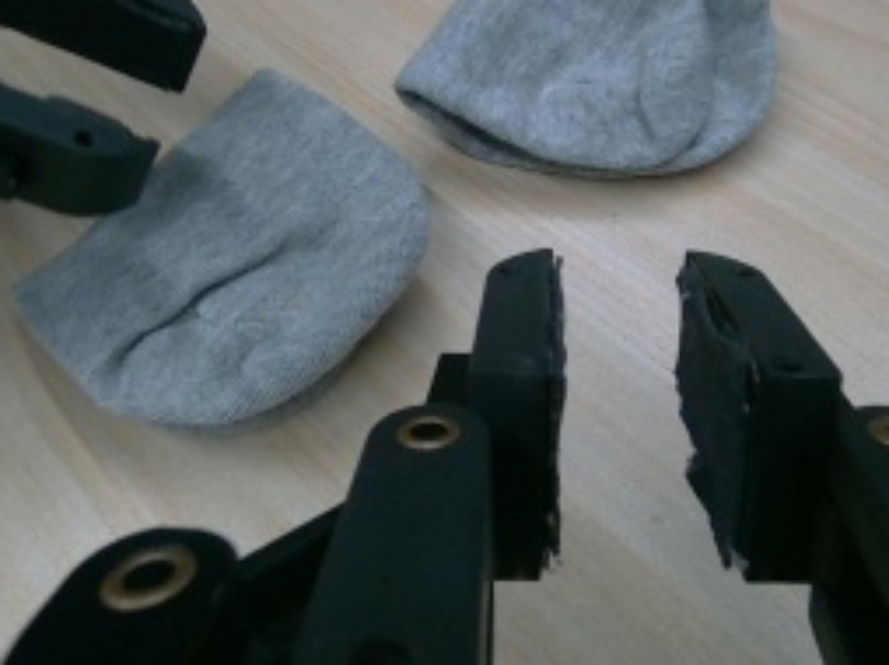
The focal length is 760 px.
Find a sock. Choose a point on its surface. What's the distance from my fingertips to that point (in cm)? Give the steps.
Where the fingertips would meet: pixel (611, 310), depth ≈ 11.2 cm
Sock: pixel (215, 292), depth ≈ 15.7 cm
Ahead = object depth − fingertip depth = 15.7 − 11.2 = 4.5 cm
Right of the fingertips ≈ -7.8 cm
Down from the fingertips ≈ -0.1 cm
Total distance = √(ahead² + right² + down²) = √(4.5² + (-7.8)² + (-0.1)²) = 9.0 cm
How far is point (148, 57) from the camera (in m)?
0.157
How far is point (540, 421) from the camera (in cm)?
7.3
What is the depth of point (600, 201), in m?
0.181
